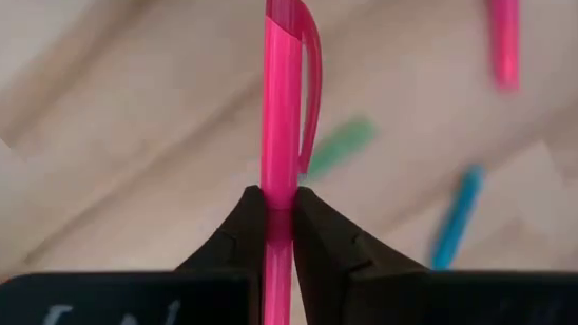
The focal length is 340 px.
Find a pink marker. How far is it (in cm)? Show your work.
Pixel: (505, 38)
Endpoints: (490, 21), (518, 21)
Span in the image = 518 - 490 = 28 px
Real span ≈ 1.5 cm
Distance from the camera = focal length · real span / span in the image = 340 · 1.5 / 28 = 18.2 cm
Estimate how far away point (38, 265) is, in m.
0.254
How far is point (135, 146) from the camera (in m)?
0.224
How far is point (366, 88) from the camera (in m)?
0.211
